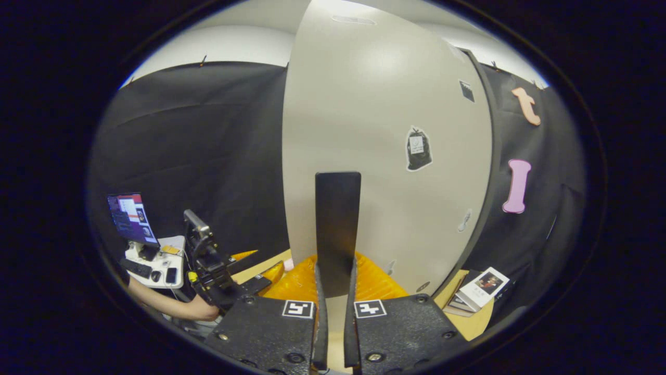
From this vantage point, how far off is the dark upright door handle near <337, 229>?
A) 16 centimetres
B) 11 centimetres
B
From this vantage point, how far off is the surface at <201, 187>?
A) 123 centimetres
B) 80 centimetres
B
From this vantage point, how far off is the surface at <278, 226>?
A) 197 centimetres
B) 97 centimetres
B
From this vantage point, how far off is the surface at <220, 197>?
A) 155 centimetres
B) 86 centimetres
B
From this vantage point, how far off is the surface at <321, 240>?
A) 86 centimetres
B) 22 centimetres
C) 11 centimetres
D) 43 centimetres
C
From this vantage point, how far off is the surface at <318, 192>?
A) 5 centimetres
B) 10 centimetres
B
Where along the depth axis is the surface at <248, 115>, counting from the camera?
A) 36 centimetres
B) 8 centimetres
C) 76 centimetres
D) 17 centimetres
C
